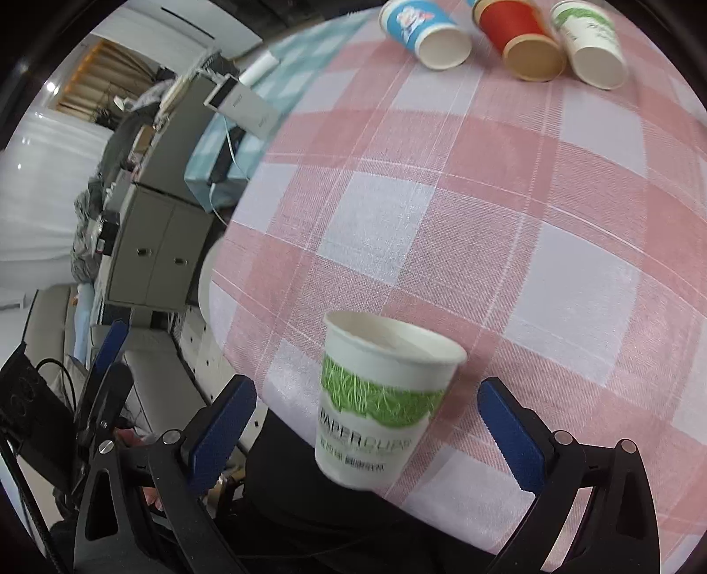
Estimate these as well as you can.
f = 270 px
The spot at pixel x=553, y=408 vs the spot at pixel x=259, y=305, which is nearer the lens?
The spot at pixel x=553, y=408
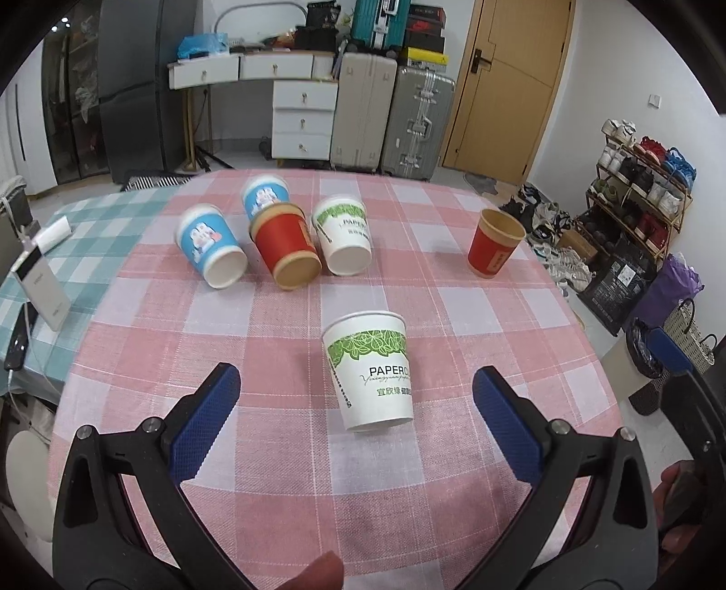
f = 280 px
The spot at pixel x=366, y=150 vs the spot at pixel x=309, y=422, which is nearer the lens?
The spot at pixel x=309, y=422
